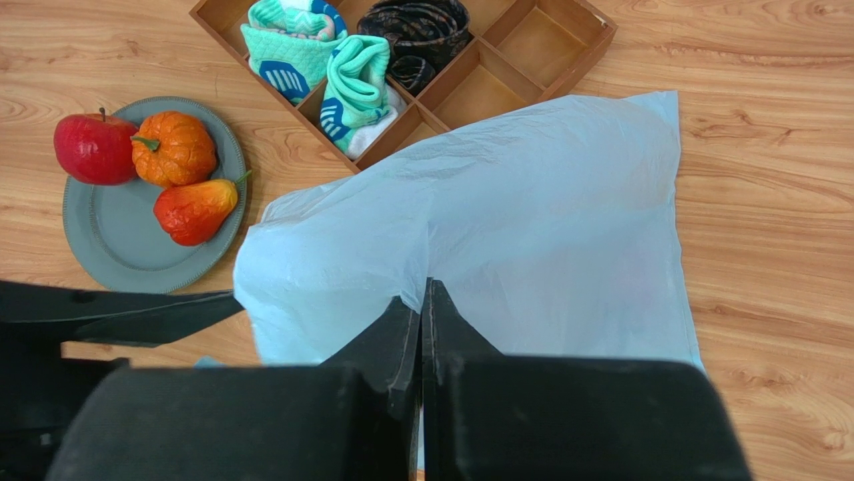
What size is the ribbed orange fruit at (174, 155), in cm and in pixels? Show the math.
Physical size ≈ 7.5 cm
Edges: (169, 110), (178, 185)
Apparent size = sqrt((178 - 169)^2 + (185 - 110)^2) = 76 px
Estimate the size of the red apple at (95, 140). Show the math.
Physical size ≈ 7.1 cm
Edges: (94, 184), (96, 113)
Apparent size = sqrt((96 - 94)^2 + (184 - 113)^2) = 71 px
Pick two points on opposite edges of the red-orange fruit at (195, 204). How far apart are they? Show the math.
Physical size ≈ 5.7 cm
Edges: (192, 184), (203, 242)
Apparent size = sqrt((203 - 192)^2 + (242 - 184)^2) = 59 px
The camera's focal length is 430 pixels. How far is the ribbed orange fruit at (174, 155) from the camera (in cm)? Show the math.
Distance = focal length * physical size / apparent size = 430 * 7.5 / 76 = 42.4 cm
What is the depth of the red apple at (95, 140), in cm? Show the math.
Distance = focal length * physical size / apparent size = 430 * 7.1 / 71 = 43.0 cm
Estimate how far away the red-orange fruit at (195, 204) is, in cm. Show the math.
Distance = focal length * physical size / apparent size = 430 * 5.7 / 59 = 41.5 cm
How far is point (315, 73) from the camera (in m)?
0.411
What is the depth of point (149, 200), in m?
0.475
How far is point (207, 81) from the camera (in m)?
0.494
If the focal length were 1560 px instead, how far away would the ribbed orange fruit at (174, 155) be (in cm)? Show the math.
Distance = focal length * physical size / apparent size = 1560 * 7.5 / 76 = 153.9 cm
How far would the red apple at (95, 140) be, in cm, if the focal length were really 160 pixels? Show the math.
Distance = focal length * physical size / apparent size = 160 * 7.1 / 71 = 16.0 cm
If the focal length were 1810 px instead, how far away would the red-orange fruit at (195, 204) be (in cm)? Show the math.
Distance = focal length * physical size / apparent size = 1810 * 5.7 / 59 = 174.9 cm
